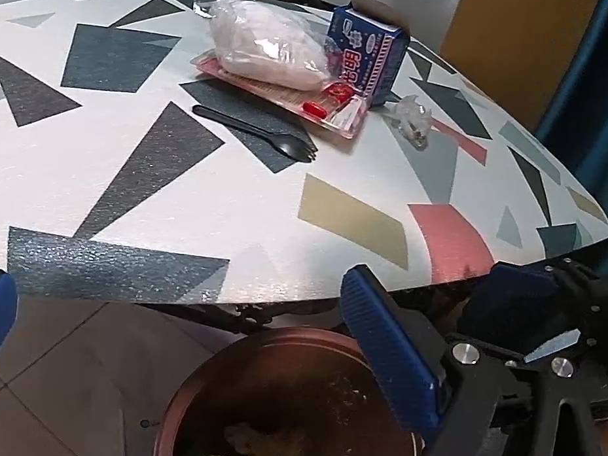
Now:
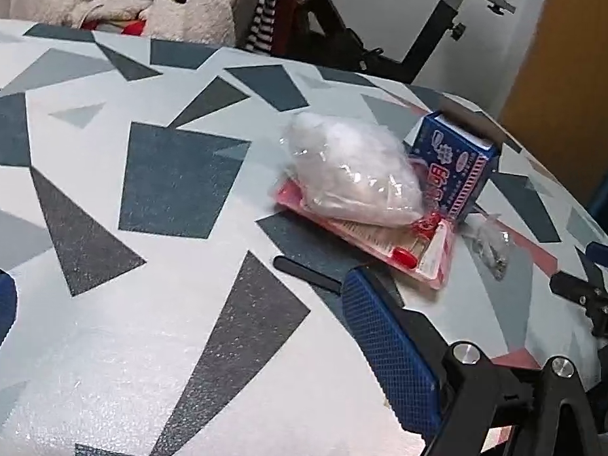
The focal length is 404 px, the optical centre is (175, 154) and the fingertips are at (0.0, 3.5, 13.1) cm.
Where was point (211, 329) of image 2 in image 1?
[133, 149]
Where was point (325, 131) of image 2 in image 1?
[235, 5]
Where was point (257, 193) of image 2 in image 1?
[183, 68]
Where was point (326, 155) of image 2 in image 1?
[234, 21]
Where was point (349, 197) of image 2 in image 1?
[255, 52]
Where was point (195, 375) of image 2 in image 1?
[117, 178]
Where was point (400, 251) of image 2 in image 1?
[310, 105]
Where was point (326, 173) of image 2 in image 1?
[234, 34]
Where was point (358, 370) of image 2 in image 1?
[270, 188]
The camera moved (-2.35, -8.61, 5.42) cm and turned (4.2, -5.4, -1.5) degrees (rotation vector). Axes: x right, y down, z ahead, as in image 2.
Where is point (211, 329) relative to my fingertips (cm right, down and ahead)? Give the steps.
Same point in image 1: (133, 149)
Lens distortion: too large to triangulate
Estimated depth ~ 21.8 cm
Right of the camera ~ 2.0 cm
Down from the camera ~ 10.2 cm
Offset = (right, down, depth) - fingertips = (2.0, 10.2, 21.8) - (0.0, 3.5, 13.1) = (2.0, 6.7, 8.7) cm
Between the fingers? no
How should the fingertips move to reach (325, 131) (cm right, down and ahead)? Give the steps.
Same point in image 1: (235, 5)
Lens distortion: too large to triangulate
Estimated depth ~ 27.9 cm
Right of the camera ~ 10.9 cm
Down from the camera ~ -1.7 cm
Offset = (right, down, depth) - fingertips = (10.9, -1.7, 27.9) - (0.0, 3.5, 13.1) = (10.9, -5.2, 14.8) cm
Between the fingers? no
